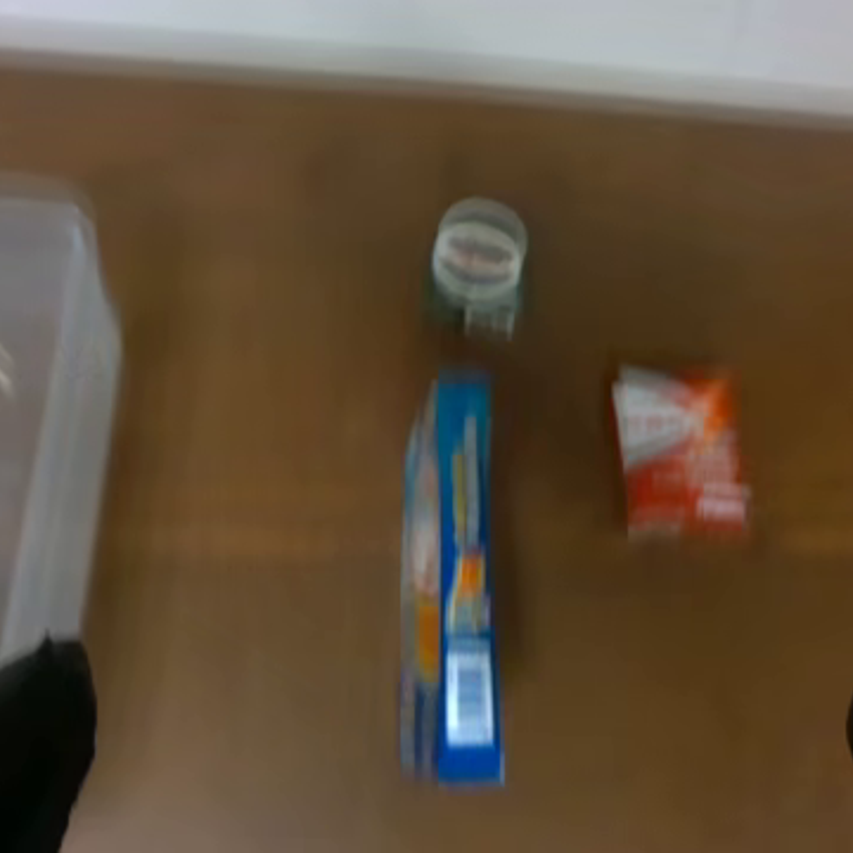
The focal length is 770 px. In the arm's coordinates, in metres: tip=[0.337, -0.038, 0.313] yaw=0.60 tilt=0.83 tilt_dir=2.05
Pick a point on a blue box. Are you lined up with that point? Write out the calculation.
Blue box: pixel (446, 707)
Where the gripper would land if it went straight down: (388, 733)
Offset right in the picture ≈ 0.019 m
Offset up in the picture ≈ 0.009 m
Picture right, in the arm's axes = (cos(yaw), sin(yaw)) = (cos(0.60), sin(0.60)) = (0.825, 0.565)
Picture up, in the arm's axes = (-sin(yaw), cos(yaw)) = (-0.565, 0.825)
Move = offset right × picture right + offset up × picture up = 0.019 × (0.825, 0.565) + 0.009 × (-0.565, 0.825) = (0.011, 0.018) m
Goal = tip + move = (0.337, -0.038) + (0.011, 0.018) = (0.348, -0.020) m
Distance to move = √(0.011² + 0.018²) = 0.021 m
Lined up (within 0.02 m)? 0.021 ≥ 0.02, so no
